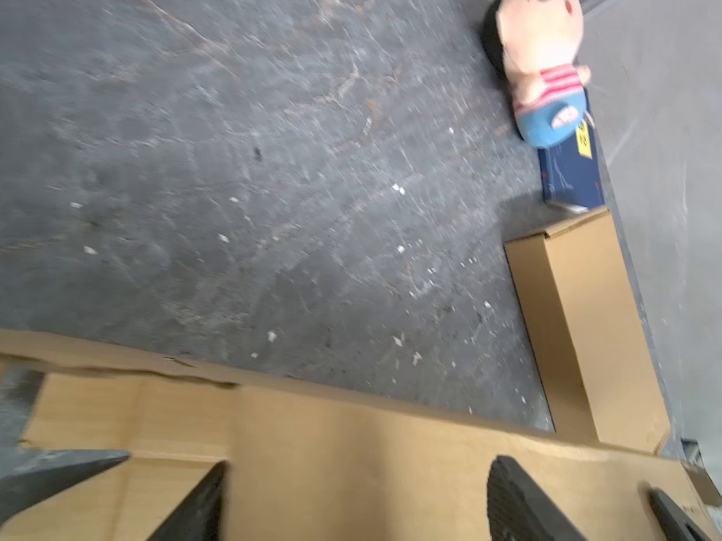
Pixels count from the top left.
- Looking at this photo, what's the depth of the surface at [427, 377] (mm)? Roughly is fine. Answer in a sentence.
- It's roughly 336 mm from the lens.
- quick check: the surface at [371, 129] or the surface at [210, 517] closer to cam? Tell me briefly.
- The surface at [210, 517], by the look of it.
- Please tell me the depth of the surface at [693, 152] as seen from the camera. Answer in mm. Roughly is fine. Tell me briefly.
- About 579 mm from the camera.
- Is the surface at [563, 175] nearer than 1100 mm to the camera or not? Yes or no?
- Yes
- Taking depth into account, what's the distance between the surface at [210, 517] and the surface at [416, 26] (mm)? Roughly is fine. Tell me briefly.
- Around 435 mm, point to point.
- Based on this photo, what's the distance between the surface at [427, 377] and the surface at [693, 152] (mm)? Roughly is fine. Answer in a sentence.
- They're about 574 mm apart.
